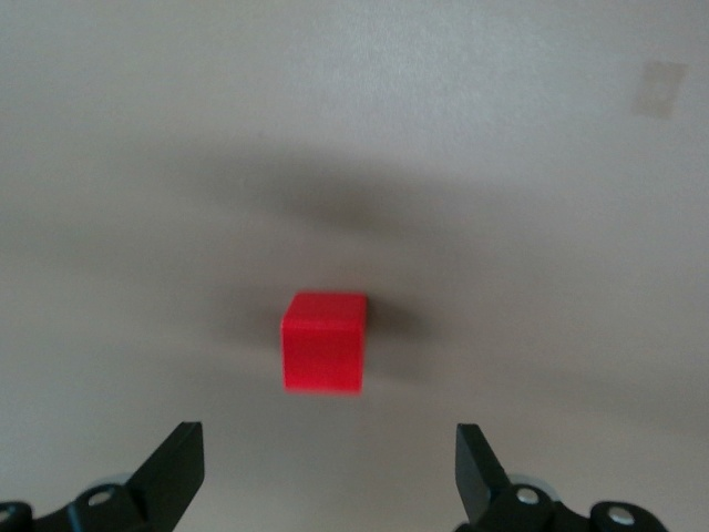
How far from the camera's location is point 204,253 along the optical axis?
11.40 inches

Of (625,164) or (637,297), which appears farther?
(637,297)

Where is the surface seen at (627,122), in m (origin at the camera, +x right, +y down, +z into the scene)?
(0.157, -0.086, 0.248)

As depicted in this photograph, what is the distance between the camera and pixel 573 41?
0.775ft

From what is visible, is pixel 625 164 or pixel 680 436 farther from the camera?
pixel 680 436

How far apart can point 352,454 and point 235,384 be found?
107 millimetres

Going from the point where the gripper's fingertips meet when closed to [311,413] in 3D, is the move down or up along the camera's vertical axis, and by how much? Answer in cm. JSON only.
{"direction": "down", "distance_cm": 4.6}

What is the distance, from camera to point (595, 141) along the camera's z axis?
25.2cm

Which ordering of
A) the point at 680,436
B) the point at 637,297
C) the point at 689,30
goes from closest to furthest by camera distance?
the point at 689,30, the point at 637,297, the point at 680,436

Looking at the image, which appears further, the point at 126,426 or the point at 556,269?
the point at 126,426

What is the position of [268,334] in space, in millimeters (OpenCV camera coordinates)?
(-64, 45, 306)

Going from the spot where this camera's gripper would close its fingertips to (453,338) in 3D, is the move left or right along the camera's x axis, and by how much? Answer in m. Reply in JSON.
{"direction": "right", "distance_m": 0.077}

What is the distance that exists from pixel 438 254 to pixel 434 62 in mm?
114

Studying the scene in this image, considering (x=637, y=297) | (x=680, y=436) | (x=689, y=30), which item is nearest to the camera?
(x=689, y=30)

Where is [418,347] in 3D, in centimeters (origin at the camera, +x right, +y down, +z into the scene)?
(4.2, 5.4, 30.2)

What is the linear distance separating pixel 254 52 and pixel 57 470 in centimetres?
37.1

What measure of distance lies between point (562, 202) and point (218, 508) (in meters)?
0.359

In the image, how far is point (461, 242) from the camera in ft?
0.907

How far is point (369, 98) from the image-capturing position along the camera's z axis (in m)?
0.252

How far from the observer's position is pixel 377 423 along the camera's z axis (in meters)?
0.325

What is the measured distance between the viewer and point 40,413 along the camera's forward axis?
0.342 m

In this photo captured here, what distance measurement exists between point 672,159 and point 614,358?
0.442 ft

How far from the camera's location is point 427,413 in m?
0.319

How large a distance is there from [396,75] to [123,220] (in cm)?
19.9

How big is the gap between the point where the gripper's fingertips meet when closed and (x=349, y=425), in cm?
17.1

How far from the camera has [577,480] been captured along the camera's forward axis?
330mm

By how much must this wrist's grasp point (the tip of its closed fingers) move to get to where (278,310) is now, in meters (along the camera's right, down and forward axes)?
(-0.045, -0.034, 0.136)
